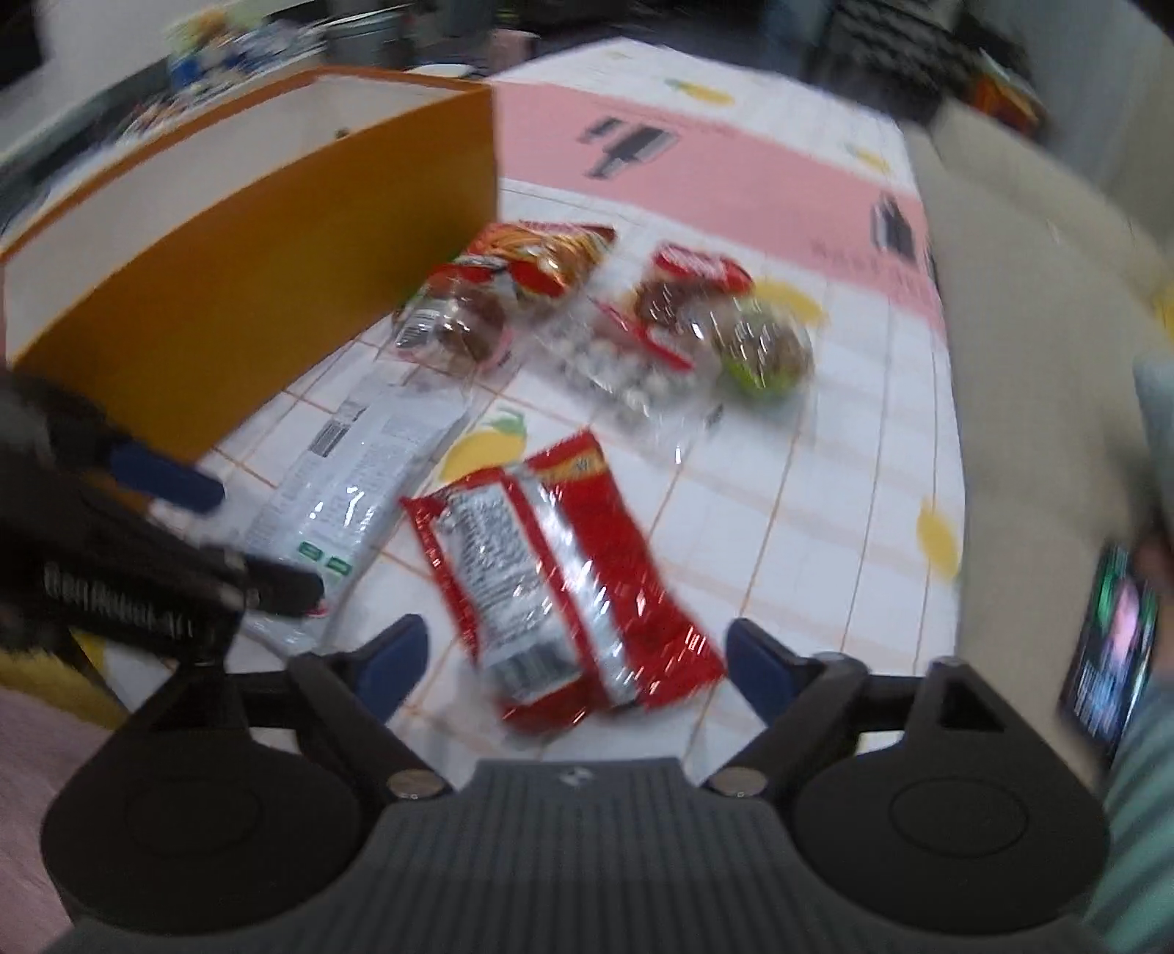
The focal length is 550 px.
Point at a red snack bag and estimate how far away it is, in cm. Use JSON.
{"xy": [569, 621], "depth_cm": 18.8}
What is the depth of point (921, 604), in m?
0.221
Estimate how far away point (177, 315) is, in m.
0.184
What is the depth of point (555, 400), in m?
0.273
